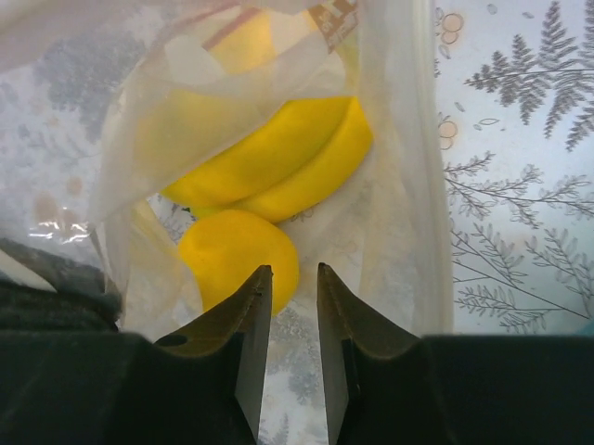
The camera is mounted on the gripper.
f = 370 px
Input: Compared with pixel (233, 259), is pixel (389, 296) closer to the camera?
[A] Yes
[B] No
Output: B
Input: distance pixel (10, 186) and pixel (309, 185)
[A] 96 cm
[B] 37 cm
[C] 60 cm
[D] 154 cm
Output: B
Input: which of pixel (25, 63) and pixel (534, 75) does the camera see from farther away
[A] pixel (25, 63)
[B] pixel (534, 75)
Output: A
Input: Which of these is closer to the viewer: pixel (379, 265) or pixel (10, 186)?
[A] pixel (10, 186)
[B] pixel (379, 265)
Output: B
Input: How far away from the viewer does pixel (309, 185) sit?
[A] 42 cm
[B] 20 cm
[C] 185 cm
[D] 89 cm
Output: B
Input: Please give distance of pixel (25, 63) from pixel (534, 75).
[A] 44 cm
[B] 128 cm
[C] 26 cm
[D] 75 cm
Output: A
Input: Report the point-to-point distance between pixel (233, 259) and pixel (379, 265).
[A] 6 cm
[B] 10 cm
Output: B
